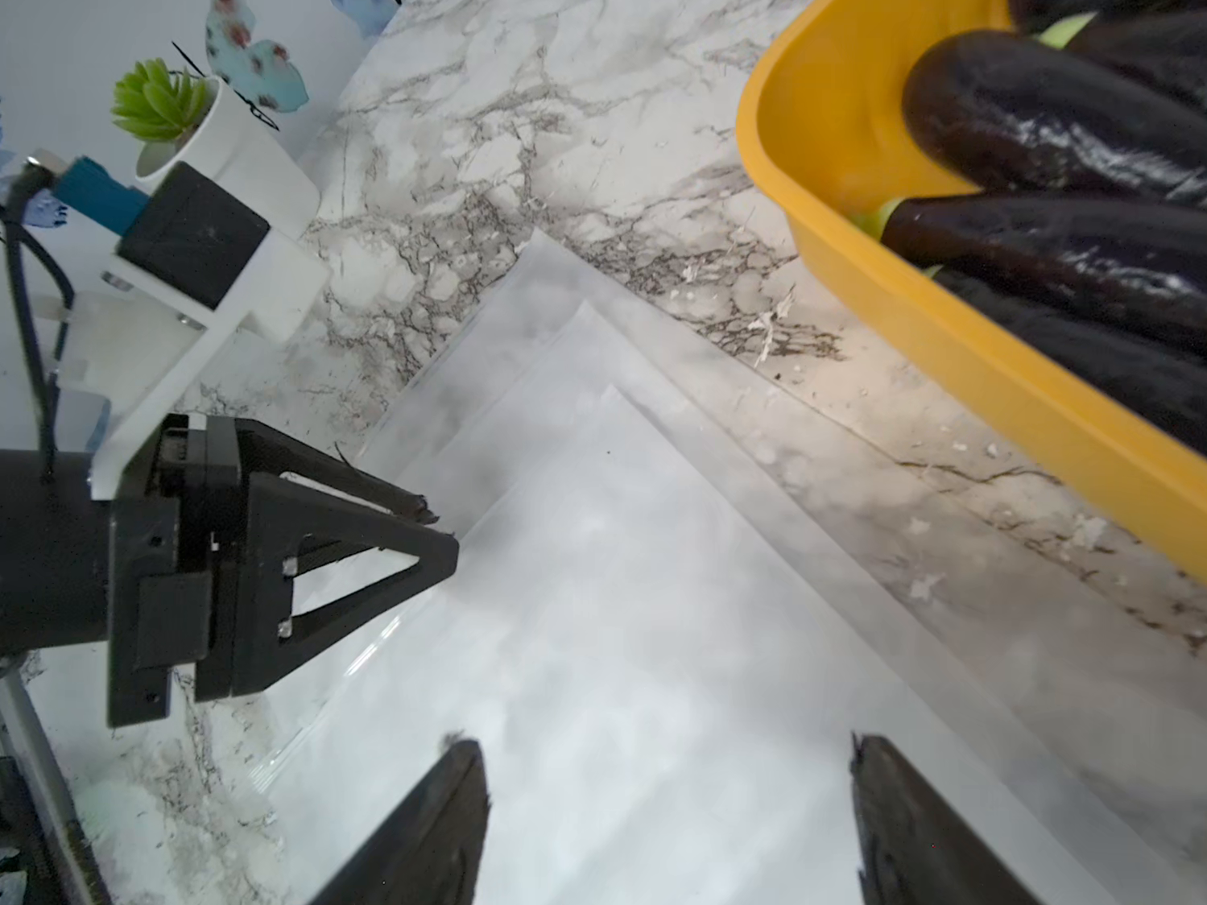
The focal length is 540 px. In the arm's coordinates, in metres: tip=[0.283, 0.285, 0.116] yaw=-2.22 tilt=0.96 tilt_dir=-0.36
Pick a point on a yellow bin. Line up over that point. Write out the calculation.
Yellow bin: at (830, 155)
Going straight down, the gripper lands at: (771, 760)
Offset right in the image ≈ 0.047 m
Offset up in the image ≈ 0.196 m
Image right, in the arm's axes = (cos(yaw), sin(yaw)) = (cos(-2.22), sin(-2.22)) = (-0.605, -0.797)
Image up, in the arm's axes = (-sin(yaw), cos(yaw)) = (0.797, -0.605)
Move = offset right × image right + offset up × image up = 0.047 × (-0.605, -0.797) + 0.196 × (0.797, -0.605) = (0.128, -0.156) m
Target = tip + move = (0.283, 0.285) + (0.128, -0.156) = (0.411, 0.129) m
Distance to move = √(0.128² + (-0.156)²) = 0.202 m
Already lined up (within 0.02 m)? 0.202 ≥ 0.02, so no
